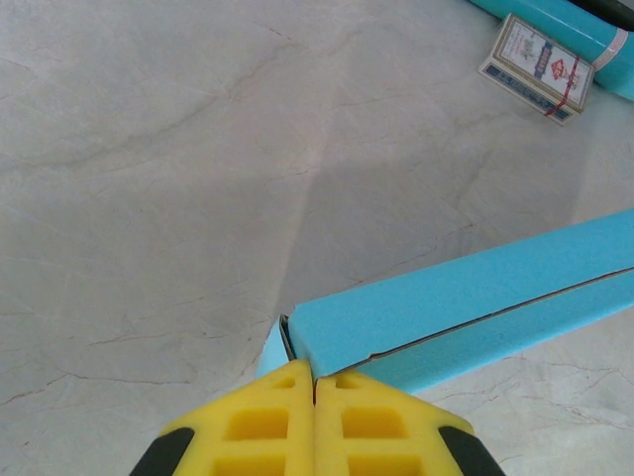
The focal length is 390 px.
Order the deck at column 540, row 67 and the spot at pixel column 405, row 217 by distance to the camera: which is closest? Use a full sentence. Of the deck at column 540, row 67 and the spot at pixel column 405, row 217, nearest the camera position is the spot at pixel column 405, row 217.
depth from camera for the spot at pixel column 326, row 58
No need to be exact. Use a full sentence. The photo places the spot at pixel column 326, row 58 at a depth of 290 mm.
How far is it from the deck at column 540, row 67 over to the spot at pixel column 241, row 297? No need to be exact. Use a full sentence. A straight line from the deck at column 540, row 67 to the spot at pixel column 241, row 297 would be 300 mm long.
How far into the scene is the spot at pixel column 241, row 297, counting from the camera? No need to be exact. Use a full sentence. The distance between the lens and the spot at pixel column 241, row 297 is 225 mm.
What's the depth to the spot at pixel column 232, row 418? No need to be exact. Use a full sentence. The distance between the lens and the spot at pixel column 232, row 418 is 69 mm.
